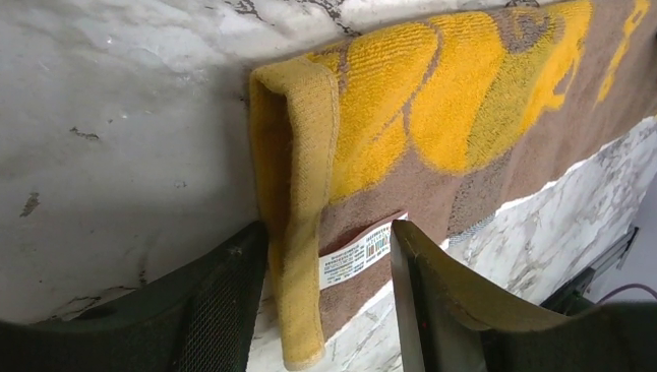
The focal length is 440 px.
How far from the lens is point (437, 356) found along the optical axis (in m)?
0.076

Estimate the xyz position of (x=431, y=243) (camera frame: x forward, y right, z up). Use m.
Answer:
(0.118, 0.028, -0.015)

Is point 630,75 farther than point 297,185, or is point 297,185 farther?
point 630,75

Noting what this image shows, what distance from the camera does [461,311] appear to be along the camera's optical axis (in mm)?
72

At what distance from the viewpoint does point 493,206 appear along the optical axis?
0.261 meters

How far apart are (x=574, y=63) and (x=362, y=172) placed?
166 millimetres

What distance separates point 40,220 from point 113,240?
0.061 feet

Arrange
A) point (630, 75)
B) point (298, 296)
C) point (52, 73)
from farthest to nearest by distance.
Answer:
point (630, 75)
point (298, 296)
point (52, 73)

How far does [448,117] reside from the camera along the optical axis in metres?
0.180

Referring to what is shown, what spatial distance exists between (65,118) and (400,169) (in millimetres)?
116

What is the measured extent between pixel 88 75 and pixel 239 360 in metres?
0.075

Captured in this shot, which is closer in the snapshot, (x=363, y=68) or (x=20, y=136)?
(x=20, y=136)

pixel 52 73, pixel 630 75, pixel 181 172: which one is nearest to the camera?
pixel 52 73

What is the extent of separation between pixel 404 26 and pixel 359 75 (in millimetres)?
26

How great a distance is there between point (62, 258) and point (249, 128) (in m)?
0.058

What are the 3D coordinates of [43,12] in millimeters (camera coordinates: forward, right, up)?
(87, -56, 34)

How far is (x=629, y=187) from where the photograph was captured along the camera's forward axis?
578 millimetres

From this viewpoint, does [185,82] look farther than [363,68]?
No

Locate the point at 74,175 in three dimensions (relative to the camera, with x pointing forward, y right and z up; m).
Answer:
(0.105, -0.059, 0.003)

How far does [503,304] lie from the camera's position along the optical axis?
0.249 ft

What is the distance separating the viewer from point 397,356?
28.4 cm

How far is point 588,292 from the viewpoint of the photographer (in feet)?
2.297

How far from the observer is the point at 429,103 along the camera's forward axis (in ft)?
0.542
